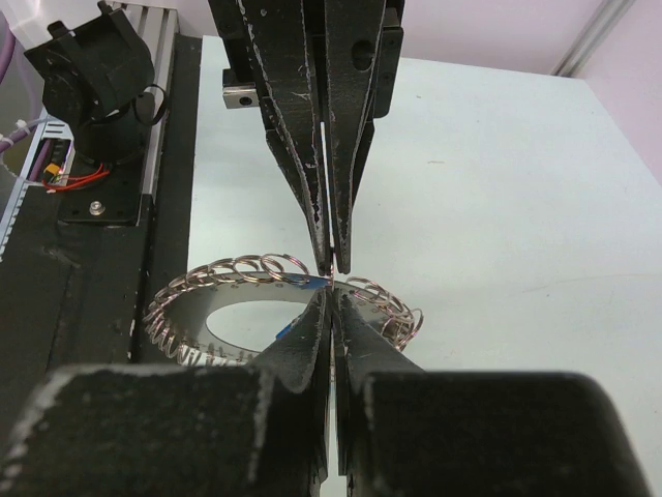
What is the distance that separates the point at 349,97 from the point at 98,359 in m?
0.303

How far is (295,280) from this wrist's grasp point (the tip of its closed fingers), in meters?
0.050

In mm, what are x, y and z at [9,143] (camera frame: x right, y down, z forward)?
(-339, -112, 417)

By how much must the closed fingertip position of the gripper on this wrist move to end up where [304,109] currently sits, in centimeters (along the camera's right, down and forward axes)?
(-1.0, -6.9, 0.1)

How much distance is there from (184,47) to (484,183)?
0.468m

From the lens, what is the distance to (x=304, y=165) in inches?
6.23

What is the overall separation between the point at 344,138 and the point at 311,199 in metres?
0.027

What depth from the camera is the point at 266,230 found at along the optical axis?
432mm

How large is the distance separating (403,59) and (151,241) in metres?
0.511

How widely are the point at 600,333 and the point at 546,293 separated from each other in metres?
0.070

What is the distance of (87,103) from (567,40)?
0.763 meters

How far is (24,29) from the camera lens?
31.3 cm

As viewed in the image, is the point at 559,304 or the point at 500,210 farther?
the point at 500,210

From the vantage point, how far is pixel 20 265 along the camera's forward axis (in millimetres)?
353

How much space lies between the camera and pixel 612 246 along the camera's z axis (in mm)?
528

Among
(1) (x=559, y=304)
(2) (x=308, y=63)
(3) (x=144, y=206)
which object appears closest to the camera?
(2) (x=308, y=63)

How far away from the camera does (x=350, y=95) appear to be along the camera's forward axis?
14.8 centimetres

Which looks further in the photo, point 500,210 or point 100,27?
point 500,210

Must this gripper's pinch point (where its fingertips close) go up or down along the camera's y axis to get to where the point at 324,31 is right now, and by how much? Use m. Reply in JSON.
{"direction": "up", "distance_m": 0.096}

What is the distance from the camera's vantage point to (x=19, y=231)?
37.0 cm

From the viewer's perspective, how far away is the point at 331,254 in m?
0.176

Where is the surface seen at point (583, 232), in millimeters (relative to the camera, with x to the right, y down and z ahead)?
(330, -24, 532)

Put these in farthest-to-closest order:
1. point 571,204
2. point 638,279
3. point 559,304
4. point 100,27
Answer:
point 571,204 → point 638,279 → point 559,304 → point 100,27

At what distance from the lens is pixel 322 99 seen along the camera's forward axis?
0.511ft

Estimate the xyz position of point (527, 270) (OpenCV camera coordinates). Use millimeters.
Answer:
(227, 24, 478)

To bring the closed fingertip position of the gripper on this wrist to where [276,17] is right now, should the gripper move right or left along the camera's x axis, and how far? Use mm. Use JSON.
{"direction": "left", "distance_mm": 19}

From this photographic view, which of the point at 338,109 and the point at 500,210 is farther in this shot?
the point at 500,210
